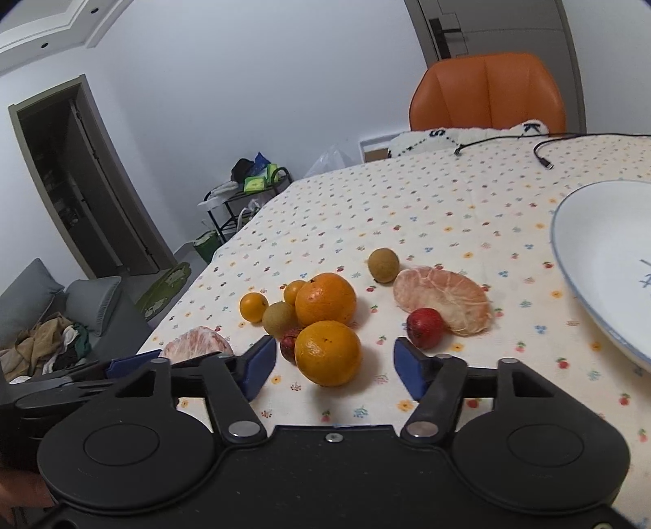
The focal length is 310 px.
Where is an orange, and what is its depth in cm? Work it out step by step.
Position in the image: (328, 352)
Edges: (294, 354), (361, 354)
Apparent span = 361 − 294 = 67 px
Physical span ≈ 3.8 cm
Depth = focal length × physical span ÷ apparent span = 310 × 3.8 ÷ 67 = 17.6 cm
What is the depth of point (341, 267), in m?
0.276
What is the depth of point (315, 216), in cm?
39.1
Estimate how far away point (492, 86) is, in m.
0.669
